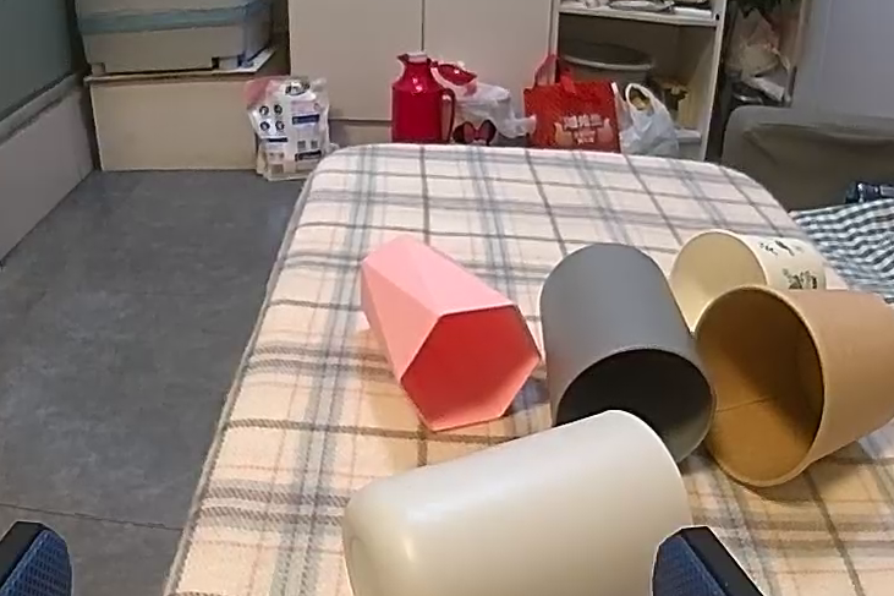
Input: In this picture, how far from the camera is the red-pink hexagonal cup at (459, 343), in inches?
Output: around 12.8 inches
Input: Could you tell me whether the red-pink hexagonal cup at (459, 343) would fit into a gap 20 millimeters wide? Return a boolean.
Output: false
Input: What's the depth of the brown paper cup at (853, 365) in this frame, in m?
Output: around 0.267 meters
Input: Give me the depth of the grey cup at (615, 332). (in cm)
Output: around 29.4 centimeters
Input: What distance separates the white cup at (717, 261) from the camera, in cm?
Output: around 37.7 centimeters
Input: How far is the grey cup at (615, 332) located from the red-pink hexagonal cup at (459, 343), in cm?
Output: around 6.8 centimeters
